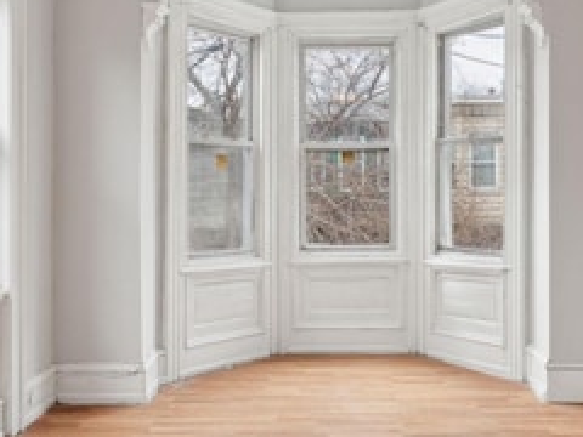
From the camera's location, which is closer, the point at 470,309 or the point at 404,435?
the point at 404,435

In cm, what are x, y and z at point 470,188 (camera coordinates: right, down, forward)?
(114, -19, 526)

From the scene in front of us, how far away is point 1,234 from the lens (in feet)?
12.7

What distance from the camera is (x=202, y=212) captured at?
17.5 feet

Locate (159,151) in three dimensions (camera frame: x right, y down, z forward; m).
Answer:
(-0.74, -0.38, 4.85)

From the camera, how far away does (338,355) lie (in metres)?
5.59

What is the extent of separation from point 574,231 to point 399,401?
4.15ft

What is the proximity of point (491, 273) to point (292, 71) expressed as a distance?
1873 millimetres

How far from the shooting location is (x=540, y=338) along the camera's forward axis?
4489 mm

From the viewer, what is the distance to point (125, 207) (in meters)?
4.39

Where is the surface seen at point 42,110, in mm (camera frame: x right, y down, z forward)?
(-1223, -539, 4241)

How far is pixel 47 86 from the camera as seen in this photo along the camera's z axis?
170 inches

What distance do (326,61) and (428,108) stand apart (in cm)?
77

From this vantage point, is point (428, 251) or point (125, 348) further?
point (428, 251)

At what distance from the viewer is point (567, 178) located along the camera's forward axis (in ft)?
13.9

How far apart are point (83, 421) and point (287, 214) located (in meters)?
2.03

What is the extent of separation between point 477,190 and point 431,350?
110cm

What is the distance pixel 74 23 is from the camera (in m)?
4.39

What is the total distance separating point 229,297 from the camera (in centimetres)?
535

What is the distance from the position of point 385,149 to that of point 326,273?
92 cm
